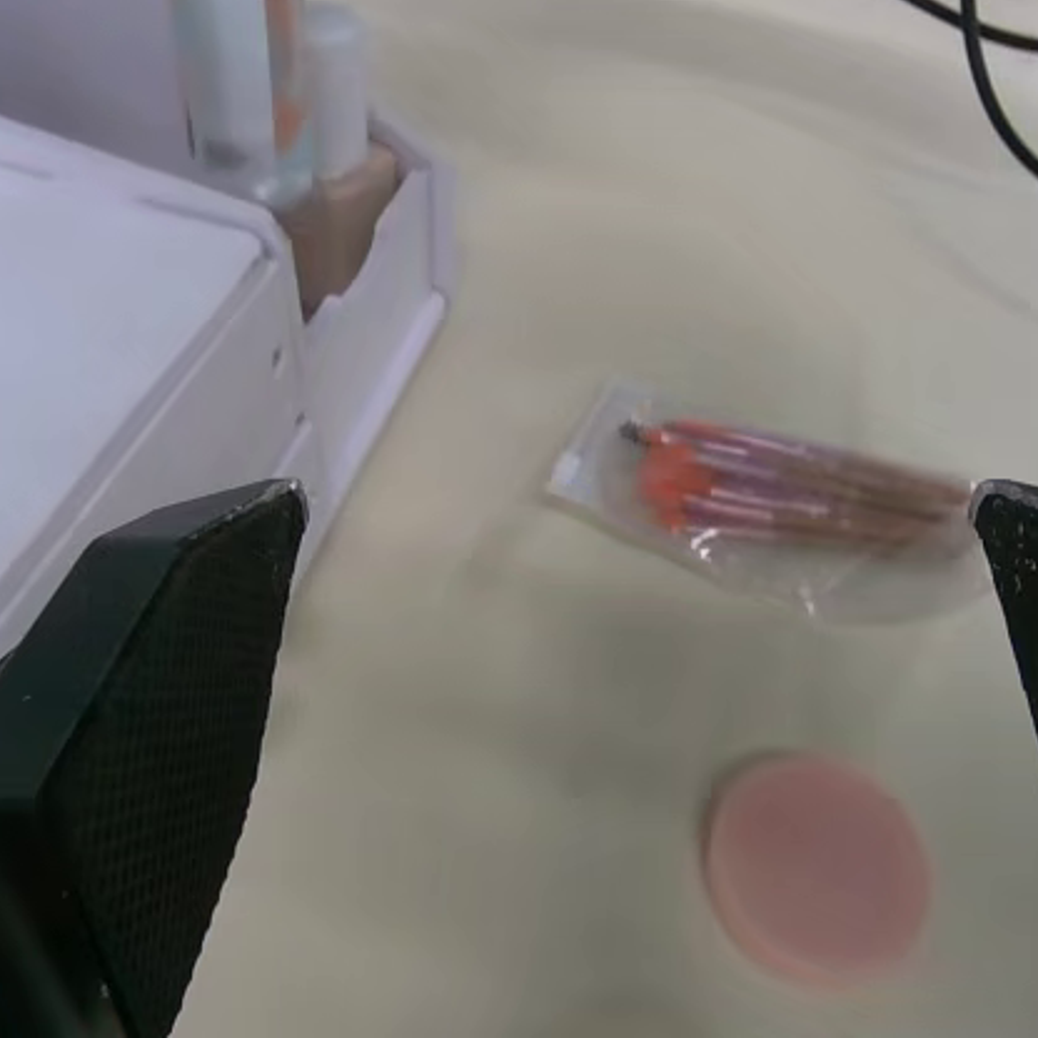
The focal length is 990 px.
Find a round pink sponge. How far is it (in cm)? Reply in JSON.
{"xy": [814, 857], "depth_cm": 24.6}
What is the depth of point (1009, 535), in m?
0.09
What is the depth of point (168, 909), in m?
0.07
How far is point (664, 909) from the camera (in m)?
0.24
